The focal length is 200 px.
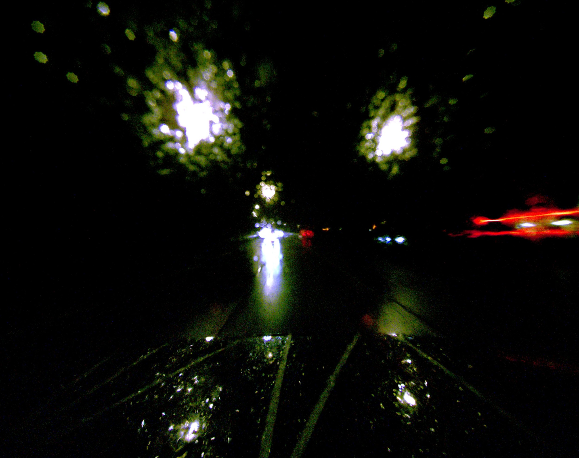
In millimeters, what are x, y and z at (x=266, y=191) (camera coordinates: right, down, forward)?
(-4267, -7089, 36337)

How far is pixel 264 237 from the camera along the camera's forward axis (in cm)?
4342

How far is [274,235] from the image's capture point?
129ft

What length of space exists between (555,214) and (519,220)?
2.83m

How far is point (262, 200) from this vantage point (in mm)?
30343

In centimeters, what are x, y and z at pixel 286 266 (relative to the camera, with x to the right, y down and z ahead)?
(-17, 165, 959)

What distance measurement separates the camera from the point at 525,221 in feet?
60.4

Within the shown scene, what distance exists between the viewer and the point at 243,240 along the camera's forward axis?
31538mm

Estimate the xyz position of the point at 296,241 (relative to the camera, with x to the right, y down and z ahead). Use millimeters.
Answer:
(896, 1508, 30732)

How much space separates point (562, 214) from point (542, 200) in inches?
343

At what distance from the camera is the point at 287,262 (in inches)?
414

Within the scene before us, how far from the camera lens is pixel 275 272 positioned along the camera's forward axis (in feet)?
27.4

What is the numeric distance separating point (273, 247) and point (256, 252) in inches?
159

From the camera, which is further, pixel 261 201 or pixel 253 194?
pixel 253 194

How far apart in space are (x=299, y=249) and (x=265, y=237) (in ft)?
86.8

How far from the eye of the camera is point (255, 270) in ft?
29.2

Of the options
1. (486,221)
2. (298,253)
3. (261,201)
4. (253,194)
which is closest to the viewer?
(298,253)

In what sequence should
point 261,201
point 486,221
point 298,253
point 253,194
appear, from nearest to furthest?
1. point 298,253
2. point 486,221
3. point 261,201
4. point 253,194

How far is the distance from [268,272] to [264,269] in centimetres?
84

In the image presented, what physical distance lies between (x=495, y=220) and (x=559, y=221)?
5.29m

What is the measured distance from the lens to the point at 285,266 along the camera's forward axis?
9560 millimetres

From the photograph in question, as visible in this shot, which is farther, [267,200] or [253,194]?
[253,194]
